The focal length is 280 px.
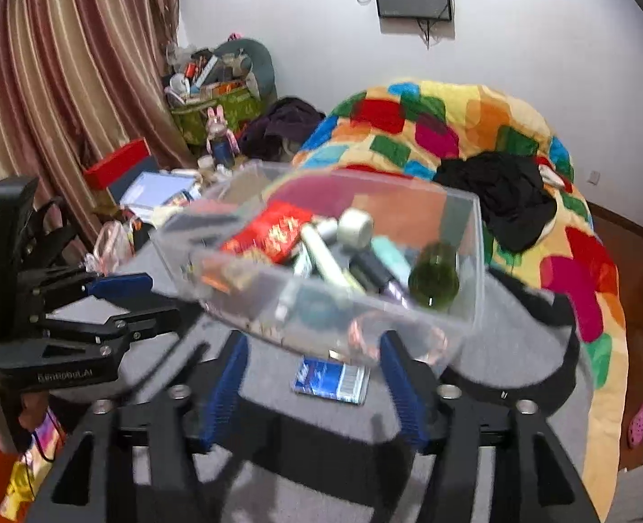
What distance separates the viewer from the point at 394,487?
124 millimetres

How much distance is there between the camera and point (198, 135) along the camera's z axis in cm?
165.2

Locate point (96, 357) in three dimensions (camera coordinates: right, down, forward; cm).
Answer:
(-11.2, 4.8, 10.0)

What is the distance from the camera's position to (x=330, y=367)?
0.188 metres

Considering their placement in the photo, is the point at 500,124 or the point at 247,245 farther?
the point at 500,124

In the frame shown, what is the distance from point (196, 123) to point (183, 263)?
1.809m

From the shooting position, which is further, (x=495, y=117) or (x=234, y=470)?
(x=495, y=117)

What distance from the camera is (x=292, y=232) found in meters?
0.283

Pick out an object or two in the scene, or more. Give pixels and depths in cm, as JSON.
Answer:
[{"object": "blue packet", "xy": [332, 375], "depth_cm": 18.3}]

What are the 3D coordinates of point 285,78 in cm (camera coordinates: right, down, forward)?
(-23.2, -123.7, 158.4)

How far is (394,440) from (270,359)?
10.9 centimetres

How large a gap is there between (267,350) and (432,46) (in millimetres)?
1682

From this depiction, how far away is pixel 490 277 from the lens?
0.236 metres

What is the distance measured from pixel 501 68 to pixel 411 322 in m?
1.685

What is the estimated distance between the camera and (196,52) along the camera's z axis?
1467 mm

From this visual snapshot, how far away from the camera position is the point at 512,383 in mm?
164

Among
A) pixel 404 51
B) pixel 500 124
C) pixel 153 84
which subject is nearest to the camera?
pixel 500 124

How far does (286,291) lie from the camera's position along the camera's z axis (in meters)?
0.174
